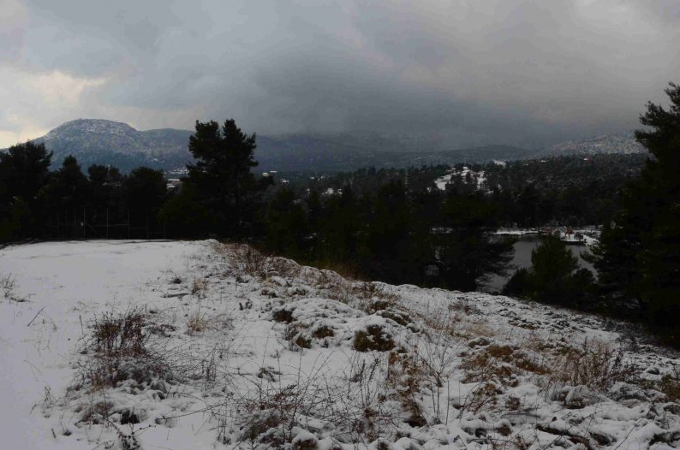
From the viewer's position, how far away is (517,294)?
29568 millimetres

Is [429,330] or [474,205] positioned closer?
[429,330]

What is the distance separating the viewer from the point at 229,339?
6.35m

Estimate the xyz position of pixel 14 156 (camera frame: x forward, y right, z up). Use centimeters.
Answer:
(3610, -2731, 582)

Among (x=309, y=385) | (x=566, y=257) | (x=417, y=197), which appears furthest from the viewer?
(x=417, y=197)

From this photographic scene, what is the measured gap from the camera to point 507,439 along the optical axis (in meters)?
3.55

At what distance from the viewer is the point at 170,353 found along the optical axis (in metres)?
5.50

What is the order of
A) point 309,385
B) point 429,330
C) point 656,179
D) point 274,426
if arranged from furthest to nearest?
1. point 656,179
2. point 429,330
3. point 309,385
4. point 274,426

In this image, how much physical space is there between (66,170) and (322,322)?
36.6 metres

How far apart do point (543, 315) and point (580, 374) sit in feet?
42.1

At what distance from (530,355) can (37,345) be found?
737 centimetres

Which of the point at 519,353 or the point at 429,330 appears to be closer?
the point at 519,353

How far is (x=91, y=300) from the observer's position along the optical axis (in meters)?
8.13

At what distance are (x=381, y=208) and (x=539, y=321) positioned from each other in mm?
21102

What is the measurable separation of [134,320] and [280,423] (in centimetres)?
391

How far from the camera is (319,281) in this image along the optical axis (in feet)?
37.4

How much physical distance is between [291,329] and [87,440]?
11.7 feet

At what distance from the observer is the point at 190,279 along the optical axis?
10658mm

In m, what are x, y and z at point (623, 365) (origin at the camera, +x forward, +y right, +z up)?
(6.88, 5.00, -2.49)

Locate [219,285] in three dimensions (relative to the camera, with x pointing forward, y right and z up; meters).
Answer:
(10.06, -2.85, -1.44)

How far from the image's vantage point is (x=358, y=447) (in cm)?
338

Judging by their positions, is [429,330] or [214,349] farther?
[429,330]

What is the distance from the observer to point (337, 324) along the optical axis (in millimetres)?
7145
